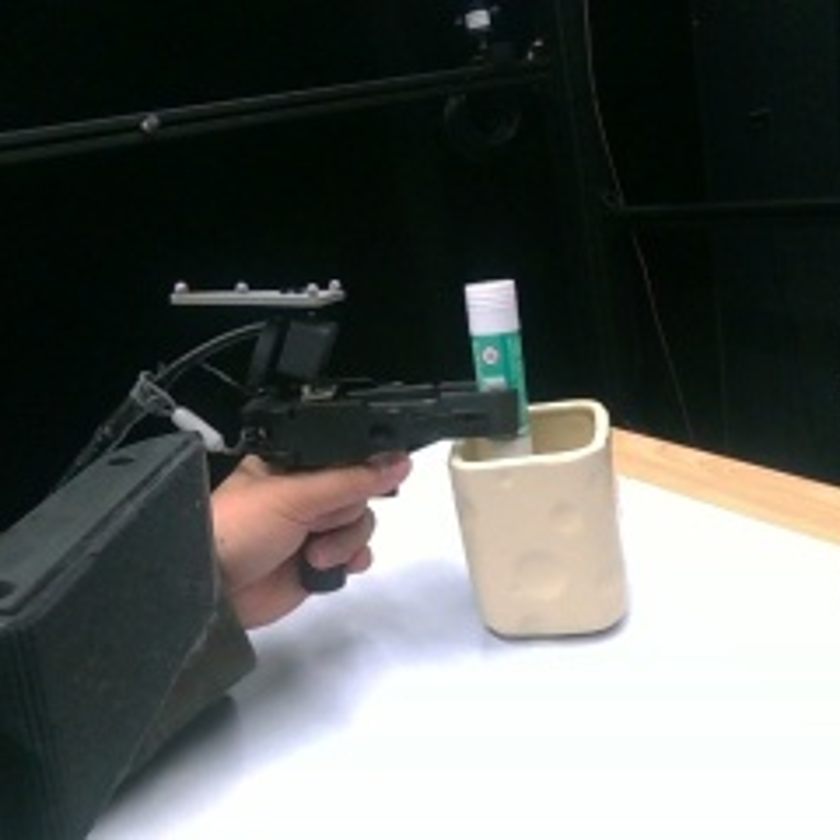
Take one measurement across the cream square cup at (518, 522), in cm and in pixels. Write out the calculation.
Physical span ≈ 7.8 cm
Endpoints: (463, 529), (616, 512)
Apparent span = √((616 - 463)² + (529 - 512)²) = 154 px
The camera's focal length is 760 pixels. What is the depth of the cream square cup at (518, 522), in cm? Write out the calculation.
Distance from the camera = focal length · physical span / apparent span = 760 · 7.8 / 154 = 38.5 cm
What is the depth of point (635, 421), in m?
1.687
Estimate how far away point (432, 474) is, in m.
0.660
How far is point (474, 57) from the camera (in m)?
1.429
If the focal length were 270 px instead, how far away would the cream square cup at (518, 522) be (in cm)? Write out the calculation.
Distance from the camera = focal length · physical span / apparent span = 270 · 7.8 / 154 = 13.7 cm
